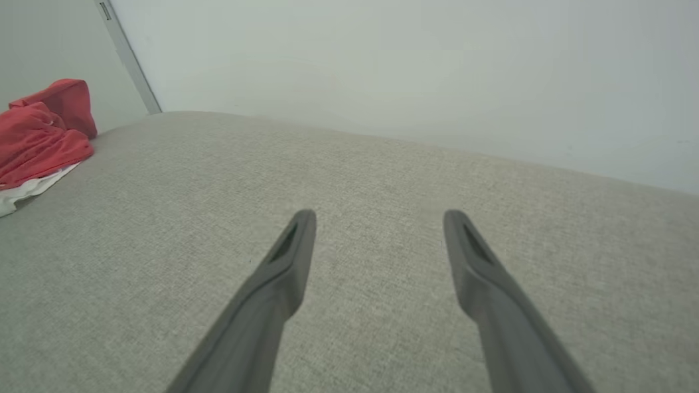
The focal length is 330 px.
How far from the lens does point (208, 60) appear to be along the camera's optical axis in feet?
2.297

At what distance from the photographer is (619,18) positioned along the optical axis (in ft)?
0.988

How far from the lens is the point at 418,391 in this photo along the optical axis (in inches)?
5.25

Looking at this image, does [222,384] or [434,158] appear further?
[434,158]

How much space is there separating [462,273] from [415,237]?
12.9 cm

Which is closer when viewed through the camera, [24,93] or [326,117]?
[326,117]

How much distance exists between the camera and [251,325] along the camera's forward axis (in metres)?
0.071

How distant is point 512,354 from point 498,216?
0.561 ft

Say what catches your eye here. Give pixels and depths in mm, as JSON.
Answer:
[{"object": "pale wall", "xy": [419, 52], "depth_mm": 439}]

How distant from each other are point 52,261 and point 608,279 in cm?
36.4

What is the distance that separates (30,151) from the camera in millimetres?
367

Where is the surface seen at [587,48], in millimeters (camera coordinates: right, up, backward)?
(261, 164, -330)

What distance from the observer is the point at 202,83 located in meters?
0.755

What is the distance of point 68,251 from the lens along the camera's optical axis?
248 millimetres

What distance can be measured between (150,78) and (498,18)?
86.2 centimetres

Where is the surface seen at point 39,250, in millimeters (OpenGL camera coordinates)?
(-237, -41, -255)

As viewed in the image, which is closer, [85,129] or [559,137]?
[559,137]

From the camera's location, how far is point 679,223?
19.2 centimetres
